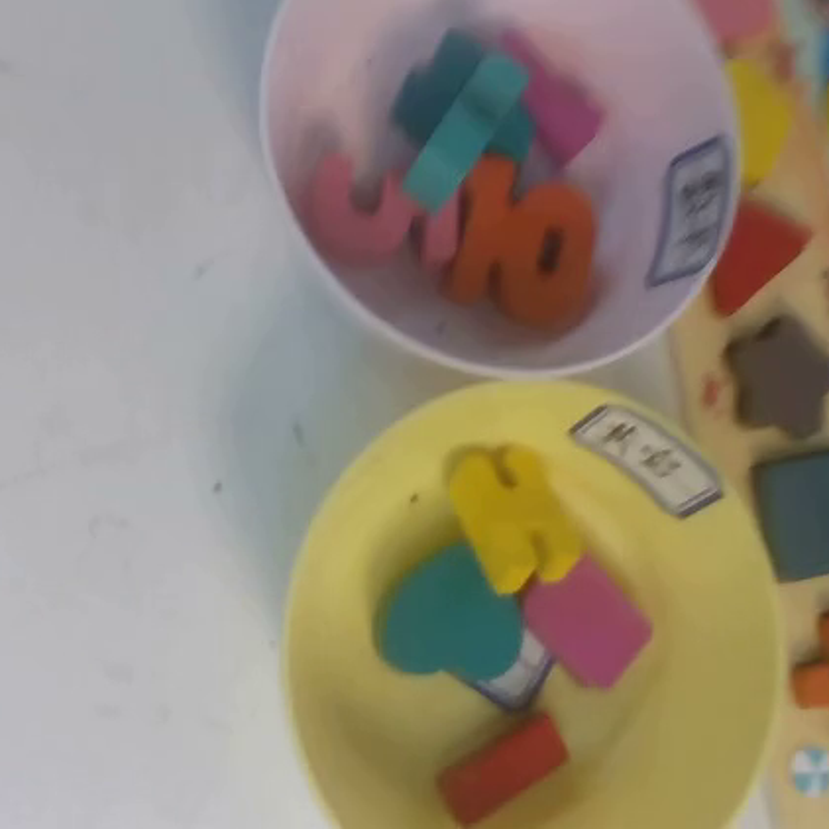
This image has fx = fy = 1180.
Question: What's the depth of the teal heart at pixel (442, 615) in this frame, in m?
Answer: The teal heart at pixel (442, 615) sits about 0.296 meters away.

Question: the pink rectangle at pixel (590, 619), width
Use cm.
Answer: Around 2.9 centimeters across.

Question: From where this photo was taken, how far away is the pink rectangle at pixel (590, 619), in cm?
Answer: The pink rectangle at pixel (590, 619) sits about 30.9 centimeters away.

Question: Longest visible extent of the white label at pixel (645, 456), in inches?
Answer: My estimate is 1.5 inches.

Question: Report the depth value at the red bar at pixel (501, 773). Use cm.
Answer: I'd estimate 29.4 centimeters.

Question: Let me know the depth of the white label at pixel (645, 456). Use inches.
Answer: Roughly 11.8 inches.

